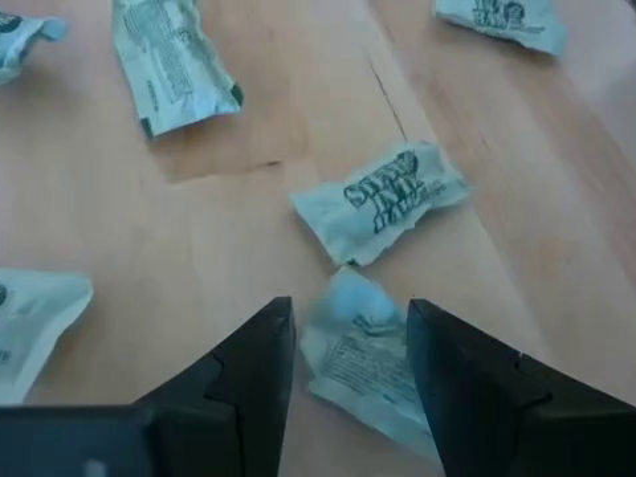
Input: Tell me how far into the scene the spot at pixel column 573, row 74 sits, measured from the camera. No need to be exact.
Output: The camera is 17 centimeters from the spot at pixel column 573, row 74.
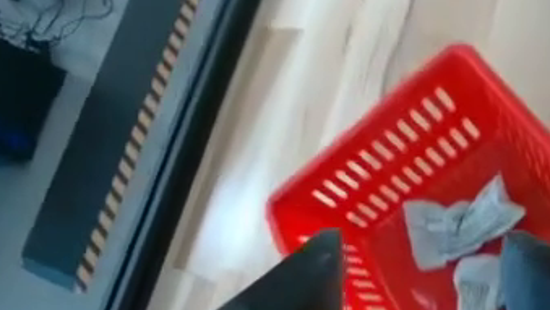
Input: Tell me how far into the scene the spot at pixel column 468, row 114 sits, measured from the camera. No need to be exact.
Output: The camera is 22 centimeters from the spot at pixel column 468, row 114.
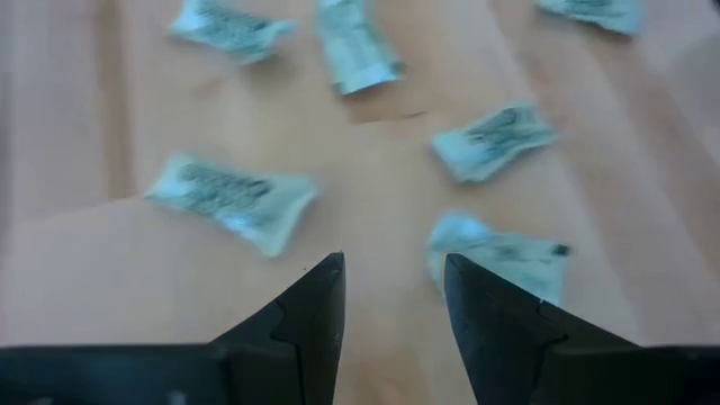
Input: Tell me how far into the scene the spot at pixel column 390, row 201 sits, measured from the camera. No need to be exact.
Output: The camera is 15 centimeters from the spot at pixel column 390, row 201.
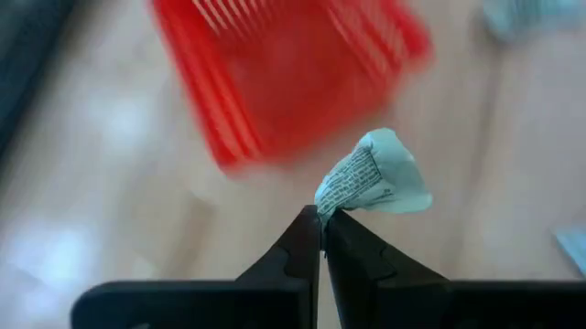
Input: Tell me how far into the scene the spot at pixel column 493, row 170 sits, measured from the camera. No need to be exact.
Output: The camera is 16 centimeters from the spot at pixel column 493, row 170.
